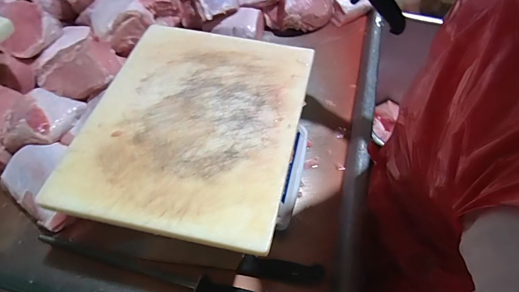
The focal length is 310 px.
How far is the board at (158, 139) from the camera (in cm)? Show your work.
Endpoints: (42, 185), (273, 235)
Real span ≈ 35.2 cm
Span in pixels = sqrt((273 - 42)^2 + (235 - 185)^2) = 236 px
Depth = focal length * real span / span in pixels = 310 * 35.2 / 236 = 46.2 cm
